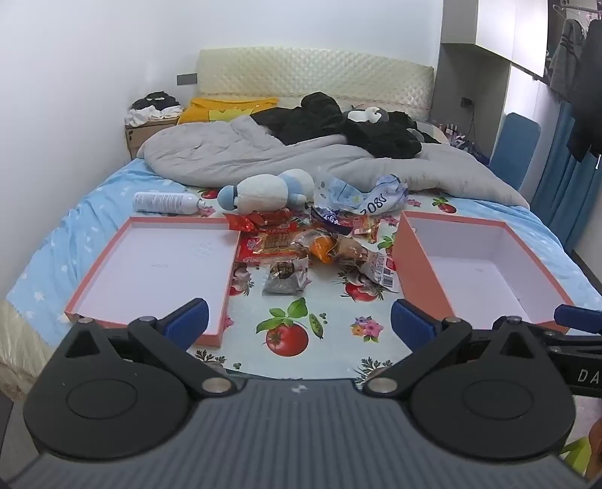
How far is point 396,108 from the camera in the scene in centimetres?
194.8

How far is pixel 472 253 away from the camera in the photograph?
2.093 ft

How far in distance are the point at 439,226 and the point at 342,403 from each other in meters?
0.643

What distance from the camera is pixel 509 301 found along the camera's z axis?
508 mm

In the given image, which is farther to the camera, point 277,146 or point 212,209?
point 277,146

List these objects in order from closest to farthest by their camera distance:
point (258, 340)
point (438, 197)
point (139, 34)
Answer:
point (258, 340), point (438, 197), point (139, 34)

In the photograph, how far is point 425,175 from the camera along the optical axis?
0.913 meters

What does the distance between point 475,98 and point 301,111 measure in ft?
5.403

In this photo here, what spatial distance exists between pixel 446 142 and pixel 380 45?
36.44 inches

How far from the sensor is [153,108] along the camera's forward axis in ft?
5.501

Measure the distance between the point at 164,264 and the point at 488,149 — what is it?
225.7 centimetres

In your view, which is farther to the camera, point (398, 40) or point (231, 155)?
point (398, 40)

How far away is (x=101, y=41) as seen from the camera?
1.081 m

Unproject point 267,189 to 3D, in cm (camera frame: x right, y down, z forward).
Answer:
(-8.3, -11.4, 68.2)

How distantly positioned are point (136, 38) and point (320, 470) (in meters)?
2.393

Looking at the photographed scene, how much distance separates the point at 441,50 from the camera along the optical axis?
66.07 inches

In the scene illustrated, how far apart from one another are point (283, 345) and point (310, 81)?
1.943m

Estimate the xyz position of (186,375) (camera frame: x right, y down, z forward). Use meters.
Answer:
(-0.029, 0.036, 0.061)

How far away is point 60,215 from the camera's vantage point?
3.618 feet

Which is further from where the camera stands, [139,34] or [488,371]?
[139,34]

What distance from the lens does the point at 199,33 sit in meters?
1.670

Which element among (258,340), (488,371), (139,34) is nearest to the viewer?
(488,371)

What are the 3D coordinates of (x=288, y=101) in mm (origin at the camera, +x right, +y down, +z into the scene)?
(-90, -987, 1911)
